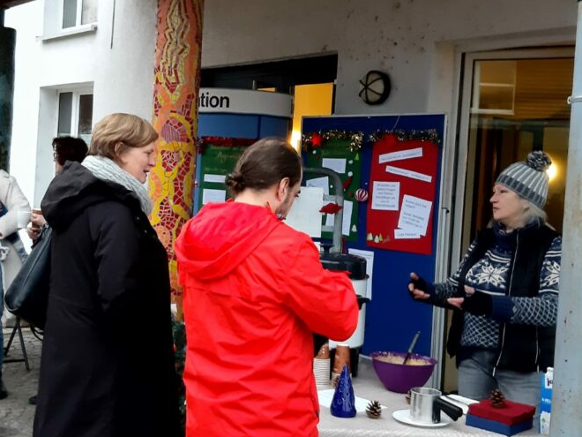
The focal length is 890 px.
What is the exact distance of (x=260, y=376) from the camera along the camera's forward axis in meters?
2.59

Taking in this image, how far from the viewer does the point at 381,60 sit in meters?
6.33

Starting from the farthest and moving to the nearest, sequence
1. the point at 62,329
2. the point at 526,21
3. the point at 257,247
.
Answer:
the point at 526,21, the point at 62,329, the point at 257,247

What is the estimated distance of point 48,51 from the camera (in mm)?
10233

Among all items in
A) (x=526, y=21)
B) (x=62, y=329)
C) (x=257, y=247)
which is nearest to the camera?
(x=257, y=247)

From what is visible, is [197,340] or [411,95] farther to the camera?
[411,95]

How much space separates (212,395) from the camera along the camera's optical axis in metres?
2.66

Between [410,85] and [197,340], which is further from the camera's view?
[410,85]

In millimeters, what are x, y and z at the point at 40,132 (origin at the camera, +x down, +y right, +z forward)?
(-1021, -2991, 10411)

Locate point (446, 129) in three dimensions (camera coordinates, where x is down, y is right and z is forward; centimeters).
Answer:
(-56, 98, 573)

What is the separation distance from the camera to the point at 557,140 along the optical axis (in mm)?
5650

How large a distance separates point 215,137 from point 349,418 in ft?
13.3

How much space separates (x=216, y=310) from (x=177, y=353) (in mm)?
1842

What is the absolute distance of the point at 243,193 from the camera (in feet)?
8.90

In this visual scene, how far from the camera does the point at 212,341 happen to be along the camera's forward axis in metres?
2.66

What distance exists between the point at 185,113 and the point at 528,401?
11.3 ft

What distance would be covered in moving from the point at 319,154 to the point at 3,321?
10.7 ft

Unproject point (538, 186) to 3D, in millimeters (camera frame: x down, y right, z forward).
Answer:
(-133, 1024, 3815)

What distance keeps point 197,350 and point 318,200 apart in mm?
1981

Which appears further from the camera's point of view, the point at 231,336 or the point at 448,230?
the point at 448,230

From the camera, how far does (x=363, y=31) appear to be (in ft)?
21.2

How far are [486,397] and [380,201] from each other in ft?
7.85

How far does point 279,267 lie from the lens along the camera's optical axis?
2.53m
